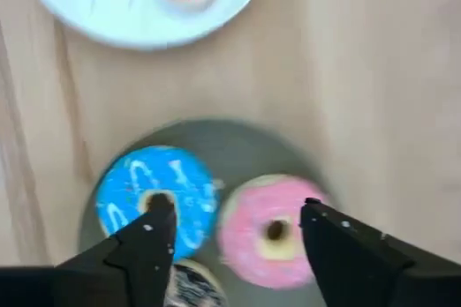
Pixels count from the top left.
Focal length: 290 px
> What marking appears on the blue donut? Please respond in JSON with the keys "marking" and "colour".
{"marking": "drizzled lines", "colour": "white"}
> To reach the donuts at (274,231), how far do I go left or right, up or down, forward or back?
31 mm to the right, 54 mm down and 63 mm forward, gripper frame.
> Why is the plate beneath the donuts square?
The plate beneath the donuts is round rather than square.
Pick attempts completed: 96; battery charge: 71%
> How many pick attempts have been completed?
A total of 96 pick attempts have been completed.
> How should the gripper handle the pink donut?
The gripper should close gently around its outer edge so that the donut is neither crushed nor its icing smeared.
